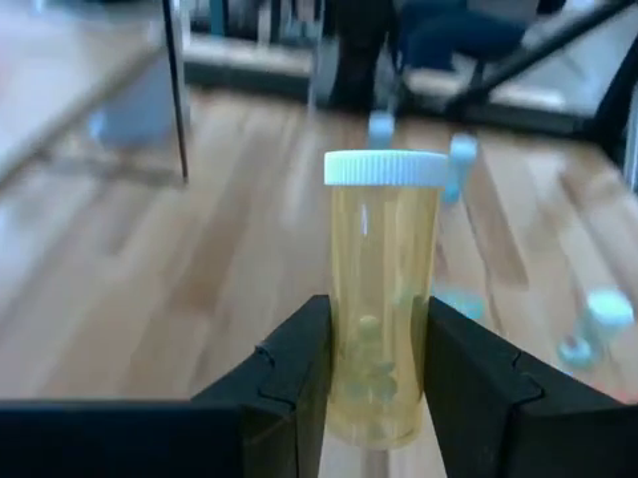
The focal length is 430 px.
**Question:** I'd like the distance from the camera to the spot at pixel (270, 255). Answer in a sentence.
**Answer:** The scene depth at the spot at pixel (270, 255) is 37.9 centimetres.

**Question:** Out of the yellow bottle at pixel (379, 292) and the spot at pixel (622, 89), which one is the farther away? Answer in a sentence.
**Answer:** Of the yellow bottle at pixel (379, 292) and the spot at pixel (622, 89), the one with the larger depth is the spot at pixel (622, 89).

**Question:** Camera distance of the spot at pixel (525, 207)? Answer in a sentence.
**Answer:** The spot at pixel (525, 207) has a depth from the camera of 46.7 centimetres.

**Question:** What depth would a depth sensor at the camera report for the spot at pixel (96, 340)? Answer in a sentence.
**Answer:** The distance from the camera to the spot at pixel (96, 340) is 30.5 centimetres.

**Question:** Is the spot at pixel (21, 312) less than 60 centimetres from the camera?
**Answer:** Yes.

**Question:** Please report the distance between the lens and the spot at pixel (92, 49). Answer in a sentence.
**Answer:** The scene depth at the spot at pixel (92, 49) is 31.1 centimetres.

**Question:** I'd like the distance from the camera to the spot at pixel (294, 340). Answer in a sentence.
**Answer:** From where the picture was taken, the spot at pixel (294, 340) is about 7.8 centimetres away.

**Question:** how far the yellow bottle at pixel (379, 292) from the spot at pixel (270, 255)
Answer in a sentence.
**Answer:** distance from the yellow bottle at pixel (379, 292) to the spot at pixel (270, 255) is roughly 29.3 centimetres

